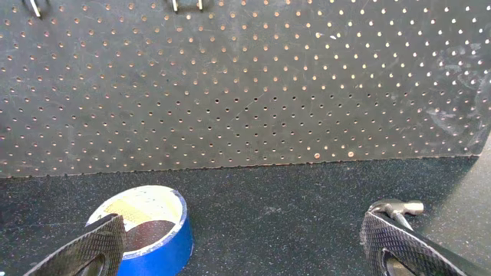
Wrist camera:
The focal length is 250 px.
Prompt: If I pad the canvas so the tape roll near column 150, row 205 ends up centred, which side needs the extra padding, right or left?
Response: Left.

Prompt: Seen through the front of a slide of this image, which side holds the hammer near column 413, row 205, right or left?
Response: Right.

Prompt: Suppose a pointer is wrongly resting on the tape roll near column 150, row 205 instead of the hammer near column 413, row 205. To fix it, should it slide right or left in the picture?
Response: Right.

